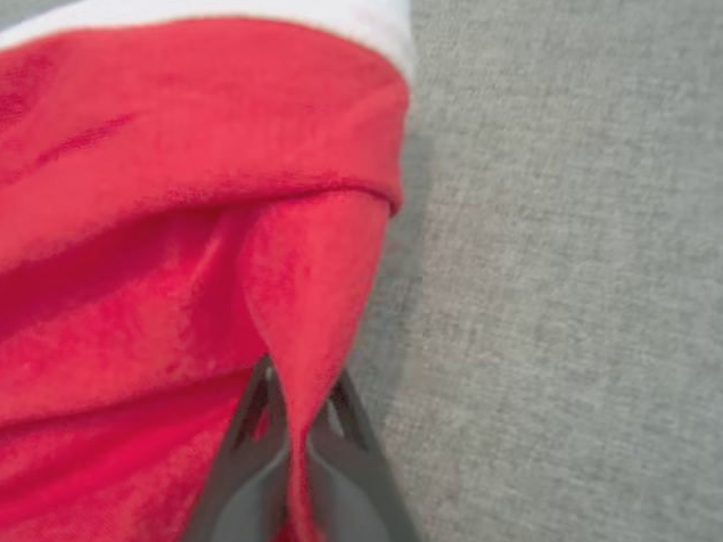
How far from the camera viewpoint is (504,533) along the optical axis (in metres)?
0.10

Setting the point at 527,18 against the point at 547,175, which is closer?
the point at 547,175

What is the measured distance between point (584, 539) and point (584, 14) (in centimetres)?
12.8

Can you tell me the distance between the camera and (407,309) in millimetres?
125

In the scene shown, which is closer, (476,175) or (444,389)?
(444,389)

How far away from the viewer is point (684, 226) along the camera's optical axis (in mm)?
126

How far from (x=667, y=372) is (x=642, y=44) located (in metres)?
0.08

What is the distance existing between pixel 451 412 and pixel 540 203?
0.05 meters

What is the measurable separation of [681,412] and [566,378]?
0.02m

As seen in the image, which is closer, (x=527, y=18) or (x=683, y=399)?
(x=683, y=399)

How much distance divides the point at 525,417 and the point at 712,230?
5.5 cm

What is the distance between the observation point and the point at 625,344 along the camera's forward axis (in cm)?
11.6

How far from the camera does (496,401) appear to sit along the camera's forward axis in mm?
114

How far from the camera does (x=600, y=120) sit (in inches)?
5.57

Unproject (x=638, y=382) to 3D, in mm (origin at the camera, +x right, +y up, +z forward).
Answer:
(51, -21, 112)

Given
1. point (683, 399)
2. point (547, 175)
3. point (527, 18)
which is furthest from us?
point (527, 18)

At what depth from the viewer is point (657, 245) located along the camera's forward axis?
125mm

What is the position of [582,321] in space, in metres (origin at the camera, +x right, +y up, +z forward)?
(0.043, -0.010, 0.119)

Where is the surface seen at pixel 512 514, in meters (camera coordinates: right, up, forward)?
(0.027, -0.045, 0.104)

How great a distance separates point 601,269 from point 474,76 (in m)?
0.06

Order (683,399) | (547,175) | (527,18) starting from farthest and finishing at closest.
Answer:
1. (527,18)
2. (547,175)
3. (683,399)

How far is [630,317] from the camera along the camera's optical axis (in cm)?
11.8

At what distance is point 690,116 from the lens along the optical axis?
139mm
